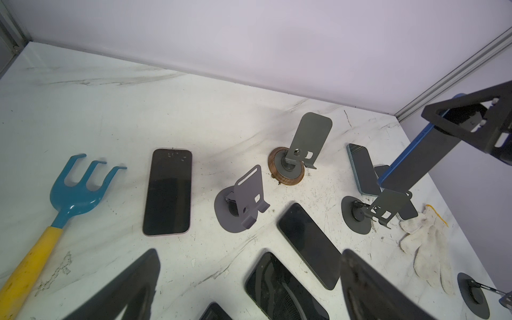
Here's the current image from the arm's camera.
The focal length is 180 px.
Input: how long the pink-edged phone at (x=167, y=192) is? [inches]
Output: around 5.7 inches
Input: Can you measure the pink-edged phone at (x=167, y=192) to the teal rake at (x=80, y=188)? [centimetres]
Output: around 11.9 centimetres
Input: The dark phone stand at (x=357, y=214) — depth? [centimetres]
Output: around 42.4 centimetres
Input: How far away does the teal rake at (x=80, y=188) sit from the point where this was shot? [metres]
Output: around 0.268 metres
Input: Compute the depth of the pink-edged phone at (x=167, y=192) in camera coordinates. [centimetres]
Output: around 31.6 centimetres
